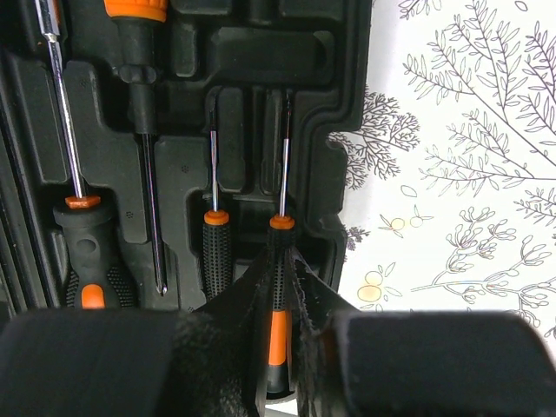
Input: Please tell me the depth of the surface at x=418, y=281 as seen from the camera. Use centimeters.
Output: It's roughly 17.7cm from the lens.
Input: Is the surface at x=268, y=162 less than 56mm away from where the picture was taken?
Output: no
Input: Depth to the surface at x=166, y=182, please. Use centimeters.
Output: 14.4cm from the camera.
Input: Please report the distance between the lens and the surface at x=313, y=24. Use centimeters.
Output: I'd estimate 12.1cm.
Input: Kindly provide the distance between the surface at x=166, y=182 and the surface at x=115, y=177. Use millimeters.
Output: Roughly 23mm in a straight line.
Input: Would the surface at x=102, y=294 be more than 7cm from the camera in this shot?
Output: yes
